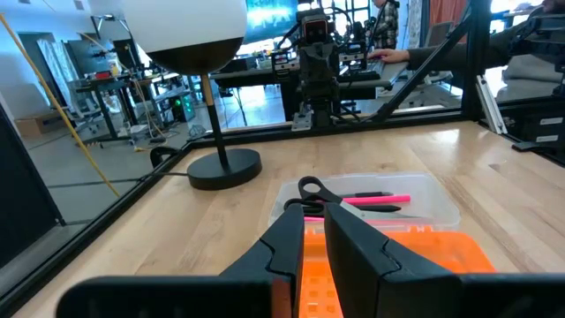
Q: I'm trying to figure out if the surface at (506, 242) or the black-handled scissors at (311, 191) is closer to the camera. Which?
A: the surface at (506, 242)
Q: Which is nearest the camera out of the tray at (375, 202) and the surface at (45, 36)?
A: the tray at (375, 202)
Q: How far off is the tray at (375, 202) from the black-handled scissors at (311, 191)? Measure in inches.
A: 3.8 inches
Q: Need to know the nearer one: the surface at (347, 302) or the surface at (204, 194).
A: the surface at (347, 302)
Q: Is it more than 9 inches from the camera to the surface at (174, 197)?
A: yes
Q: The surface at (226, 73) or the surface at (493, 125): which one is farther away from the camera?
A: the surface at (226, 73)
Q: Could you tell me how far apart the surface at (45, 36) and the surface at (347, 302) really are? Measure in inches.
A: 231.6 inches
